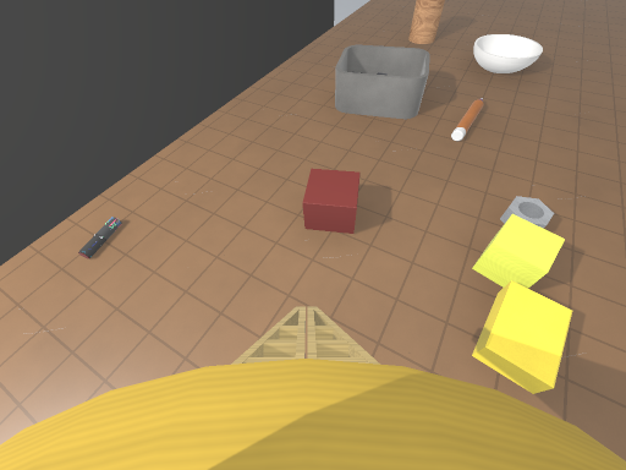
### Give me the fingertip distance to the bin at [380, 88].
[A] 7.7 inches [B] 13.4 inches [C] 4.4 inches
B

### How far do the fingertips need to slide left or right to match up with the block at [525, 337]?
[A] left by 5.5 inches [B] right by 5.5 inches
B

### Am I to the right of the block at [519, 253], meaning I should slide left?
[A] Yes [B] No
B

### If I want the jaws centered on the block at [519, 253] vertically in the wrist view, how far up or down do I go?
up by 0.2 inches

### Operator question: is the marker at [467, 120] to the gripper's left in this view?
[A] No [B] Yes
A

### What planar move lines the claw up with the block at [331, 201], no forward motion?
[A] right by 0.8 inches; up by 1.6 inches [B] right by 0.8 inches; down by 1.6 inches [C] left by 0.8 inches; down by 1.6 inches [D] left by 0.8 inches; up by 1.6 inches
A

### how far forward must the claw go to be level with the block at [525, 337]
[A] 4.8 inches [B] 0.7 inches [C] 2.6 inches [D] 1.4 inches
C

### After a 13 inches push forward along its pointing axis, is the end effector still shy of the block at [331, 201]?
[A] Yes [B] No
B

